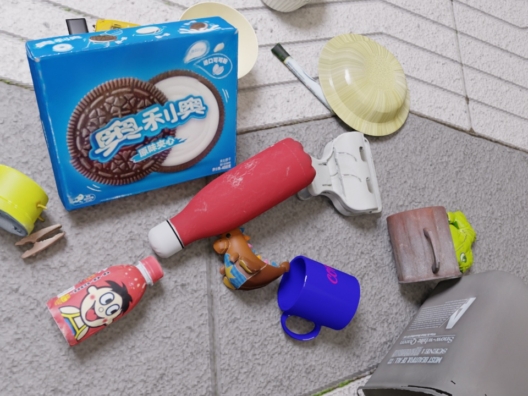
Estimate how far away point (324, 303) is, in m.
0.656
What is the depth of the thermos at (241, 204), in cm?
67.6
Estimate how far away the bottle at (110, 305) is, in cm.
61.4
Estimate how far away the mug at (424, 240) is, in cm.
74.7
